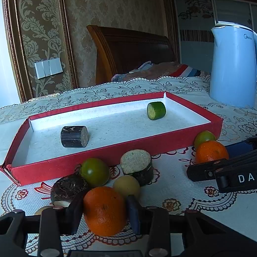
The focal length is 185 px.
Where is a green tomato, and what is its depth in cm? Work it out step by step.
Location: (95, 171)
Edges: (84, 161), (106, 182)
Size in the image = √((106 - 84)² + (182 - 161)²) = 30 px
Actual size ≈ 3.4 cm
Depth = focal length · actual size / size in the image = 185 · 3.4 / 30 = 21.0 cm
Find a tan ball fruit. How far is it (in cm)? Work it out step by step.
Location: (126, 185)
Edges: (113, 183), (141, 189)
Size in the image = √((141 - 113)² + (189 - 183)²) = 29 px
Actual size ≈ 2.8 cm
Depth = focal length · actual size / size in the image = 185 · 2.8 / 29 = 17.9 cm
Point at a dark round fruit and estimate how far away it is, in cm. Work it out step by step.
Location: (68, 186)
Edges: (50, 197), (85, 180)
Size in the image = √((85 - 50)² + (197 - 180)²) = 39 px
Actual size ≈ 4.0 cm
Depth = focal length · actual size / size in the image = 185 · 4.0 / 39 = 19.0 cm
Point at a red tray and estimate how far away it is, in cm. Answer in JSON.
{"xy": [67, 167], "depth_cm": 21.5}
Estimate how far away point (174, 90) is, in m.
0.536
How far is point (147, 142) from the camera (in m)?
0.226
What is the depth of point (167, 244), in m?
0.065
